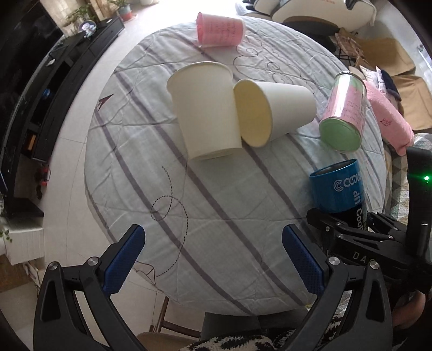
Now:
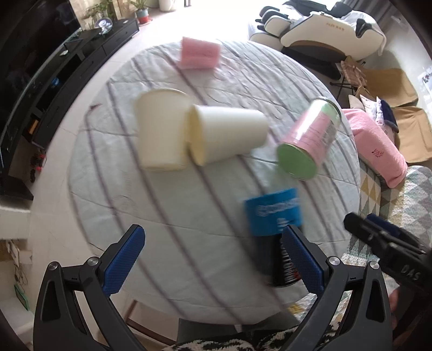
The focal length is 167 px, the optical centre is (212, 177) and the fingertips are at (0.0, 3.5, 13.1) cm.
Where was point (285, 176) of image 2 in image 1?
[329, 151]
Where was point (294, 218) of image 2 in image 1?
[362, 190]
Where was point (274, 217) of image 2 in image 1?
[350, 190]
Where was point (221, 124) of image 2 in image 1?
[280, 99]
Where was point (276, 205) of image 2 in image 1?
[351, 178]
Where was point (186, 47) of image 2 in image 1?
[207, 24]
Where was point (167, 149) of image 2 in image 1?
[222, 132]
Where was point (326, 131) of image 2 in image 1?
[361, 105]
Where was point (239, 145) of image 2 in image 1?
[294, 121]
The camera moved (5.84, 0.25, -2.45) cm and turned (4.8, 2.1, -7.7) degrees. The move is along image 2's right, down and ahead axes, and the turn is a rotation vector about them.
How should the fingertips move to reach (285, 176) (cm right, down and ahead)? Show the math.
Match in image 1: (329, 151)
Lens distortion: too large to triangulate
Depth ≈ 22.8 cm
Right of the camera ≈ 10.7 cm
Down from the camera ≈ -0.1 cm
Offset = (right, down, depth) − fingertips = (10.7, -0.1, 22.8) − (0.0, 3.5, 13.1) = (10.7, -3.6, 9.7) cm
Between the fingers? no
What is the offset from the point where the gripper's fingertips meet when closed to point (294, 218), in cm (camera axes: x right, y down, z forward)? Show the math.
Match in image 1: (362, 190)
Lens distortion: too large to triangulate
Depth ≈ 15.6 cm
Right of the camera ≈ 8.7 cm
Down from the camera ≈ 4.3 cm
Offset = (right, down, depth) − fingertips = (8.7, 4.3, 15.6) − (0.0, 3.5, 13.1) = (8.7, 0.8, 2.5) cm
Between the fingers? no
